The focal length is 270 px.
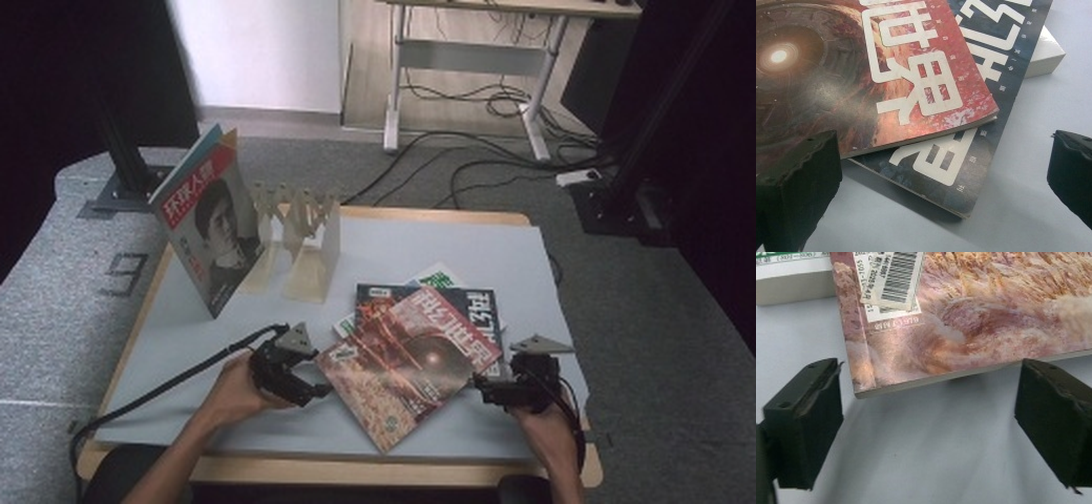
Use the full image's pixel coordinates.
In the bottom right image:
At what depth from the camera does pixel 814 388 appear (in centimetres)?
7.6

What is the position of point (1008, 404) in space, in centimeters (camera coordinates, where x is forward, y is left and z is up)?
(12.3, -3.8, -1.2)

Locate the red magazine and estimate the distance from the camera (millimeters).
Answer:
(996, 306), 111 millimeters

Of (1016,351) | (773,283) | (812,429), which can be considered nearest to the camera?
(812,429)

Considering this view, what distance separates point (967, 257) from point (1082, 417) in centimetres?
7.9

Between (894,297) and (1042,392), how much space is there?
0.220 ft

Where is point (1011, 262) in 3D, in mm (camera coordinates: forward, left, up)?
(113, -36, 47)

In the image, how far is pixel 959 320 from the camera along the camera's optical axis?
0.11 meters

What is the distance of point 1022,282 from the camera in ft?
0.37

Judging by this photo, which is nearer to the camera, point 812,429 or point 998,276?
point 812,429

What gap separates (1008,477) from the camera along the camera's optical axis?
11.1 centimetres

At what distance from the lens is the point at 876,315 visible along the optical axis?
10.8 centimetres

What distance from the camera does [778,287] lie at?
12.3cm

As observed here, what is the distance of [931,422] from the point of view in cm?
11.7

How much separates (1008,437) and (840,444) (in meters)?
0.07

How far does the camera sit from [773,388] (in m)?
0.12

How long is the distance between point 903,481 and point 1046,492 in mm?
58

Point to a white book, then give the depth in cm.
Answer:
(781, 268), 12.0 cm

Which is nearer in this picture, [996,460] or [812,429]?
[812,429]
